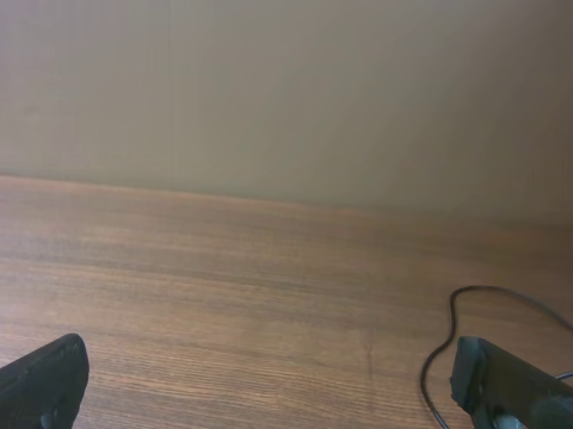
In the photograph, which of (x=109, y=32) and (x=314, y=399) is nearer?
(x=314, y=399)

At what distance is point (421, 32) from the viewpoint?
543 millimetres

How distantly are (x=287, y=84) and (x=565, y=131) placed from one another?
0.425 metres

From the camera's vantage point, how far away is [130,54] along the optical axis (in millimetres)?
574

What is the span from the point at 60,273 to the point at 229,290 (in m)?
0.191

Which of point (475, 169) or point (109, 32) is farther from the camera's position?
point (475, 169)

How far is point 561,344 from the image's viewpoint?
15.11 inches

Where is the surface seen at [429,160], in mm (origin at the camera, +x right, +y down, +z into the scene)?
(226, -86, 620)

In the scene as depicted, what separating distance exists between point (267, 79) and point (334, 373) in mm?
427

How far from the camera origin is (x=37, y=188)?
62.0 centimetres

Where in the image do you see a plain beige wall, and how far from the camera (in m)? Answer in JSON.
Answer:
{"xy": [281, 84], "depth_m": 0.583}

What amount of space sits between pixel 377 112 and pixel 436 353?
36.7 cm

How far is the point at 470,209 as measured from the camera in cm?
65.0

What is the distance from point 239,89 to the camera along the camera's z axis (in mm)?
589

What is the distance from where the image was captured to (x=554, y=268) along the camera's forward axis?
0.516 metres

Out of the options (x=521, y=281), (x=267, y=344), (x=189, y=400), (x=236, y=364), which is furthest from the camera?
(x=521, y=281)

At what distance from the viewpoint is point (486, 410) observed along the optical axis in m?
0.085

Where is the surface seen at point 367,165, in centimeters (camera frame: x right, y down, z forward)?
(13.0, -8.0, 62.9)
